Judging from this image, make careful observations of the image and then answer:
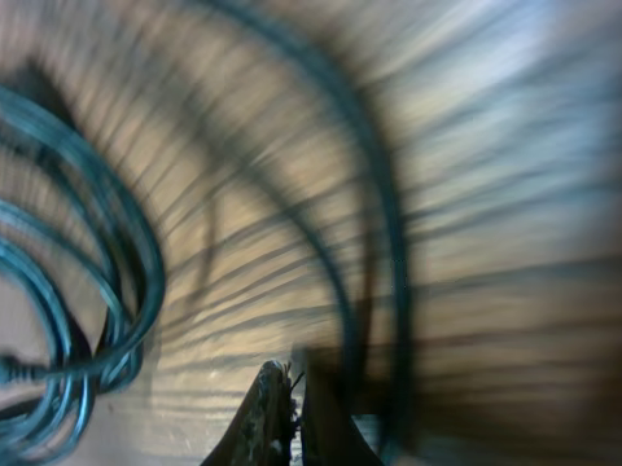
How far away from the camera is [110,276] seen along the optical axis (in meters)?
0.15

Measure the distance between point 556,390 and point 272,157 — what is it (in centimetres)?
6.5

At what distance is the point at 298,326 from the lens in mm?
98

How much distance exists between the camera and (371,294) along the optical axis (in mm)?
82

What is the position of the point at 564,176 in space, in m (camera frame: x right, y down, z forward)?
(0.034, -0.007, 0.056)

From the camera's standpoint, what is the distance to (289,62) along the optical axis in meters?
0.08

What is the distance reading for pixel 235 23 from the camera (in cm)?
8.4

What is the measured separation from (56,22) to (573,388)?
0.17 meters

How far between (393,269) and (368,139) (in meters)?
0.02

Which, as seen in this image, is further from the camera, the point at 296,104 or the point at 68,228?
the point at 68,228

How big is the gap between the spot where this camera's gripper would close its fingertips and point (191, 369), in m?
0.06

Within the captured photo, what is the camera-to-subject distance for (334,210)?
0.08 meters

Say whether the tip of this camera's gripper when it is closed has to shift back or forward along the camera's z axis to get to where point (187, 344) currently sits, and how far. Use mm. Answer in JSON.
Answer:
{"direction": "forward", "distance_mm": 41}

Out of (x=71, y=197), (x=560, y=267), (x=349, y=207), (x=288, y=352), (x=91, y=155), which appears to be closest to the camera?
(x=560, y=267)

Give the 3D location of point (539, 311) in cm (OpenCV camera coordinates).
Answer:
(3.4, 1.2, 6.3)

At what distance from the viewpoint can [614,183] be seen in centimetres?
5.3

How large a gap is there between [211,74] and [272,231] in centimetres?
3.8

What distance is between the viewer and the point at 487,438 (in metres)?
0.07

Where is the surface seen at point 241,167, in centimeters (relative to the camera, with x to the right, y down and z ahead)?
(-1.6, -1.5, 9.5)

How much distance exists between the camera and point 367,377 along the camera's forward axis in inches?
3.50

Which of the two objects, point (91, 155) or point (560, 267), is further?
point (91, 155)

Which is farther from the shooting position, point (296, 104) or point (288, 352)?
point (288, 352)

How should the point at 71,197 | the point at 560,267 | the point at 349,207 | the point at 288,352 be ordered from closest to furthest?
the point at 560,267 → the point at 349,207 → the point at 288,352 → the point at 71,197

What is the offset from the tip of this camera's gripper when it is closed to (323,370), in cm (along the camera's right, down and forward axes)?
(0.5, -0.2, 0.2)

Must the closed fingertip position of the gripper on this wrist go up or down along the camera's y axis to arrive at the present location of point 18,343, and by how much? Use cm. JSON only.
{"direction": "down", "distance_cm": 4.8}

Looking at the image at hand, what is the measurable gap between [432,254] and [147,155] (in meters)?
0.09

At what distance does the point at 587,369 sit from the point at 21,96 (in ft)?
0.67
